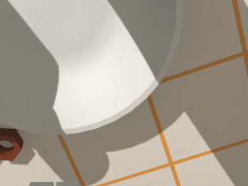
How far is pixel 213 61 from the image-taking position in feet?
0.660

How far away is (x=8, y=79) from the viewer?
0.179 m

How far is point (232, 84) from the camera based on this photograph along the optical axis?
0.209 metres

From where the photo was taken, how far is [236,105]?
0.215m

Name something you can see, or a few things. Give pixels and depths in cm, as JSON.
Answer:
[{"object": "nut", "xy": [3, 150], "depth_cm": 20.7}, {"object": "bowl", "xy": [51, 6], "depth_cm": 17.3}]

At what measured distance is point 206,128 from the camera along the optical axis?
0.722 feet
